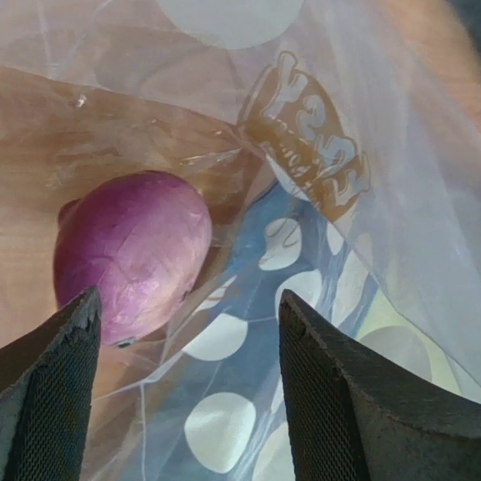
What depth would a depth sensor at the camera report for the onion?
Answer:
I'd say 20.7 cm.
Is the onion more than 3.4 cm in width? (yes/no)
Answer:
yes
